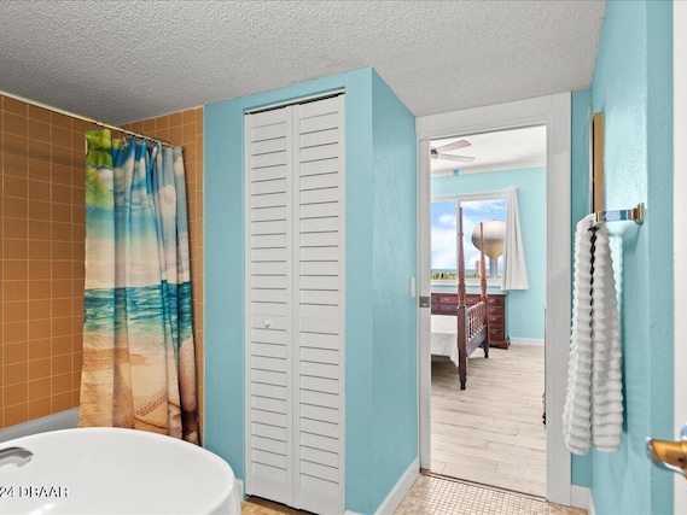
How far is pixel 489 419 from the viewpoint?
3375 mm

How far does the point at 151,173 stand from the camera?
7.95ft

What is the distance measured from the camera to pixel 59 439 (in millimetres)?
1366

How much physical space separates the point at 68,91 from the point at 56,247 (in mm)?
921

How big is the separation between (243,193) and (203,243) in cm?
42

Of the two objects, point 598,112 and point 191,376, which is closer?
point 598,112

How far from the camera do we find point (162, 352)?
2.36 metres

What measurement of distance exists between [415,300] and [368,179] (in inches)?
38.0

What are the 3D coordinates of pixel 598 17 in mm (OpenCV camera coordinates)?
(982, -926, 1567)

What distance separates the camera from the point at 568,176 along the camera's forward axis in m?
2.25

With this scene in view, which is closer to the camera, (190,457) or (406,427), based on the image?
(190,457)

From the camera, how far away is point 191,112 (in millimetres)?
2594

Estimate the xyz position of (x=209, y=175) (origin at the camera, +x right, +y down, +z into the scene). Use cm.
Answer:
(-80, -49, 250)

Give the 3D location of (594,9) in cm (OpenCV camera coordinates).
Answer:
(94, -93, 152)

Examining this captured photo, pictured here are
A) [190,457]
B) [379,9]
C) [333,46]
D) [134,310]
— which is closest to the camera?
[190,457]

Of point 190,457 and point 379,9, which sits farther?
point 379,9

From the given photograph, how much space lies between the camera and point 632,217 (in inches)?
35.6

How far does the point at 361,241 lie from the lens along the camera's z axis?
201cm

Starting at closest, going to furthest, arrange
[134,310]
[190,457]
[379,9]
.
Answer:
1. [190,457]
2. [379,9]
3. [134,310]

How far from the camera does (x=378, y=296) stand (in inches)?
80.7

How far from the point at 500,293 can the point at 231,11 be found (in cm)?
527

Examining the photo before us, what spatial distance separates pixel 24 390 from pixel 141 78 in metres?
1.84

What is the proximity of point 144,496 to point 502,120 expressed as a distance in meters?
2.45
